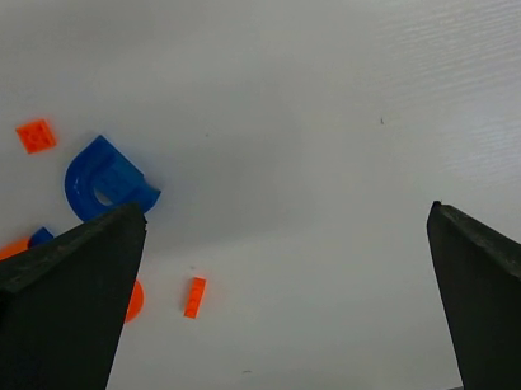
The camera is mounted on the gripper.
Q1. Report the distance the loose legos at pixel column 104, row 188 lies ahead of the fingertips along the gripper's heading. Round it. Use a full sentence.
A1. In the gripper's forward direction, the gap from the tips to the loose legos at pixel column 104, row 188 measures 3 inches.

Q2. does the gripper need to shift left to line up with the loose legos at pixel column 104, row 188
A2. yep

